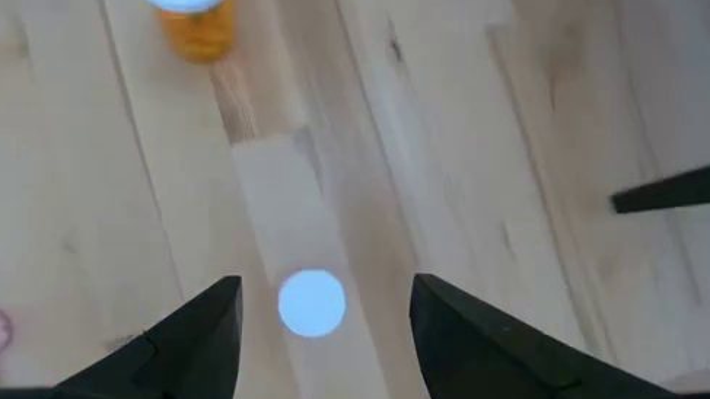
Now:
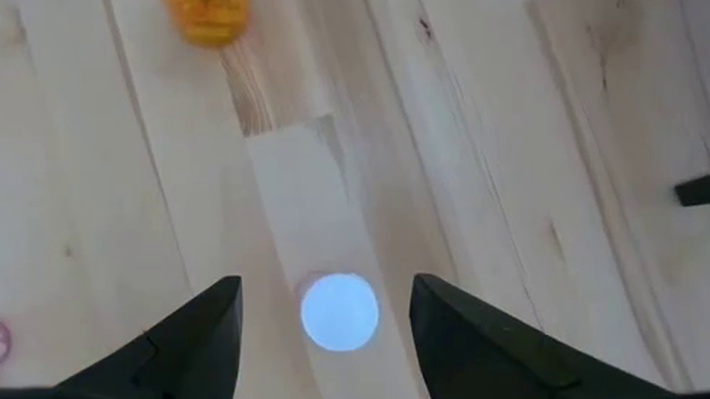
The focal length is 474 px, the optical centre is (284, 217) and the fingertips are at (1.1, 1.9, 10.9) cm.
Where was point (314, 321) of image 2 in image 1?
[289, 311]
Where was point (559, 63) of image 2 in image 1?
[513, 84]
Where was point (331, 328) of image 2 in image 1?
[304, 317]
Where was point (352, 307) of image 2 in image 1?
[322, 298]
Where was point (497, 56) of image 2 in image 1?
[459, 76]
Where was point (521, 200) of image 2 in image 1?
[478, 207]
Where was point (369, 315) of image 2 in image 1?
[337, 305]
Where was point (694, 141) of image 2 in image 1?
[629, 157]
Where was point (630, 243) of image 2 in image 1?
[572, 247]
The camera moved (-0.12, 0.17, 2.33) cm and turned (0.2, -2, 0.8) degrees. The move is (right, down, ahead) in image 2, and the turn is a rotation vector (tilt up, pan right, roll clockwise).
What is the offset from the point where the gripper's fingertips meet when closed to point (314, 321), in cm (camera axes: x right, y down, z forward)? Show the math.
In image 1: (289, 311)
Lens distortion: small
With the camera's turn undone = (289, 311) rotated by (-0.2, 2, -0.8) degrees = (307, 313)
Shift in y = 313 − 321 = -8 px, too small to triangulate
Depth by eye ≈ 16.0 cm
Right of the camera = (x − centre x) × depth / focal length = (314 − 284) × 16.0 / 474 = 1.0 cm
Down from the camera = (y − centre y) × depth / focal length = (321 − 217) × 16.0 / 474 = 3.5 cm
From the fingertips = (right, down, depth) − fingertips = (1.0, 3.5, 16.0) − (1.1, 1.9, 10.9) = (-0.1, 1.6, 5.1) cm
Between the fingers? no
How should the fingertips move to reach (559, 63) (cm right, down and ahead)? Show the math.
In image 1: (513, 84)
Lens distortion: small
With the camera's turn undone = (513, 84) rotated by (-0.2, 2, -0.8) degrees = (532, 80)
Shift in x = 532 − 559 = -27 px
Pixels from centre = 532 − 284 = 248 px
Depth = (focal length × move right − pixels from centre × move ahead) / shift = (474 × (-0.12) − 248 × 2.33) / (-27) = (-56.88 − 577.84) / (-27) = -634.72 / (-27) = 23.5 cm
Right of the camera ≈ 13.8 cm
Down from the camera ≈ -7.8 cm
From the fingertips = (right, down, depth) − fingertips = (13.8, -7.8, 23.5) − (1.1, 1.9, 10.9) = (12.7, -9.7, 12.6) cm
Between the fingers? no
